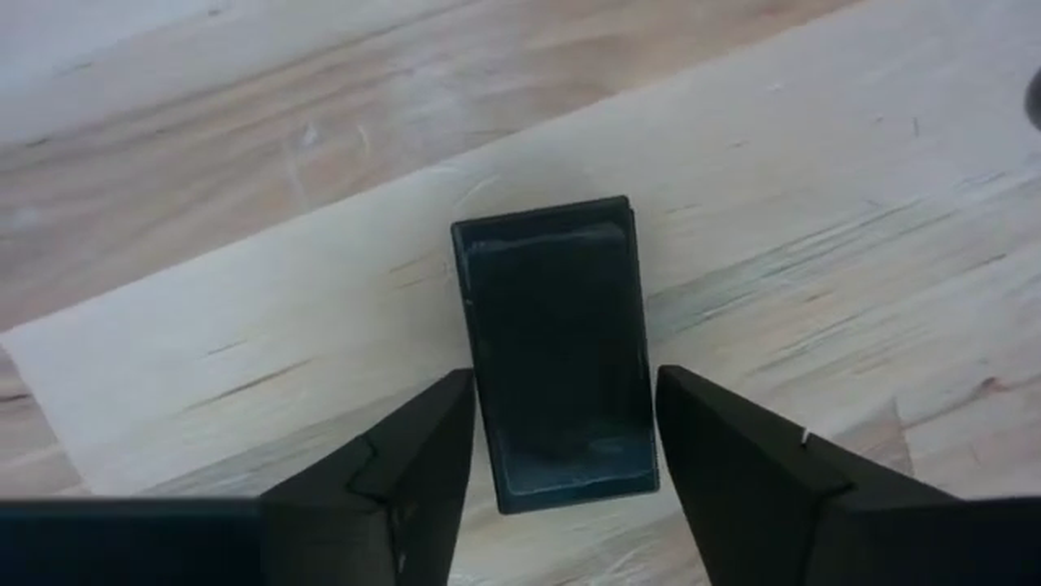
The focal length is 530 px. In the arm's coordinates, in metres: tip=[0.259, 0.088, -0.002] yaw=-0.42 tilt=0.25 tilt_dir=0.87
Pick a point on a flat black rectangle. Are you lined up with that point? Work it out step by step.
Flat black rectangle: at (555, 352)
Spot straight below the gripper: (572, 390)
Offset right in the picture ≈ -0.005 m
Offset up in the picture ≈ 0.010 m
Picture right, in the arm's axes = (cos(yaw), sin(yaw)) = (cos(-0.42), sin(-0.42)) = (0.913, -0.408)
Picture up, in the arm's axes = (-sin(yaw), cos(yaw)) = (0.408, 0.913)
Move = offset right * picture right + offset up * picture up = -0.005 * (0.913, -0.408) + 0.010 * (0.408, 0.913) = (0.000, 0.011) m
Target = tip + move = (0.259, 0.088) + (0.000, 0.011) = (0.259, 0.099) m
Distance to move = sqrt(0.000^2 + 0.011^2) = 0.011 m
Lined up (within 0.02 m)? 0.011 < 0.02, so yes
